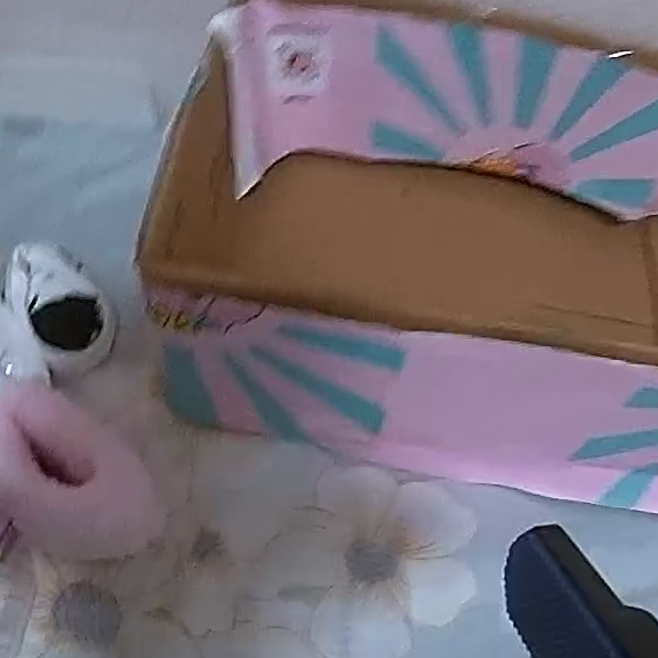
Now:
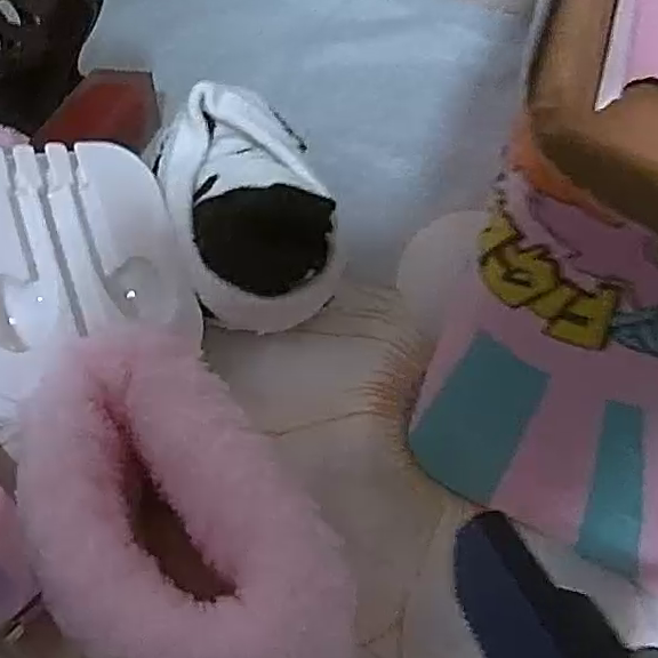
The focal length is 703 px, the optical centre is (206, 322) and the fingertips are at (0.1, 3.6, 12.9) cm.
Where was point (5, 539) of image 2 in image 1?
out of view
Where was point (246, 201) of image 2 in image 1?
[53, 308]
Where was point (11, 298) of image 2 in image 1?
out of view
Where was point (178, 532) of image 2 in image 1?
[65, 476]
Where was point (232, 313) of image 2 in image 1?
[63, 364]
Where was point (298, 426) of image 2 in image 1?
[115, 412]
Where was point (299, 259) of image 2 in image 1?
[89, 329]
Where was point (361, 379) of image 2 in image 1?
[141, 380]
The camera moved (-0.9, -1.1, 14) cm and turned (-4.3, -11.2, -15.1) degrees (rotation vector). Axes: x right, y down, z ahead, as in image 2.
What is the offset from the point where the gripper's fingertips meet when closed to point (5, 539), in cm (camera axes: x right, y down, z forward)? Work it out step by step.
Same point in image 1: out of view, so can't triangulate
Estimated depth ≈ 14.6 cm
Right of the camera ≈ -4.5 cm
Down from the camera ≈ 4.8 cm
From the fingertips = (right, down, depth) - fingertips = (-4.5, 4.8, 14.6) - (0.1, 3.6, 12.9) = (-4.6, 1.2, 1.7) cm
Is that point where the fingertips would close? maybe
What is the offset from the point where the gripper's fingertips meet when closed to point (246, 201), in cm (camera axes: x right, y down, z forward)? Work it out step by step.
Same point in image 1: (53, 308)
Lens distortion: too large to triangulate
Estimated depth ≈ 15.3 cm
Right of the camera = (x - centre x) * depth / focal length = (246 - 206) * 15.3 / 703 = 0.9 cm
Down from the camera = (y - centre y) * depth / focal length = (201 - 322) * 15.3 / 703 = -2.6 cm
From the fingertips = (right, down, depth) - fingertips = (0.9, -2.6, 15.3) - (0.1, 3.6, 12.9) = (0.8, -6.2, 2.4) cm
Is that point where the fingertips would close? no
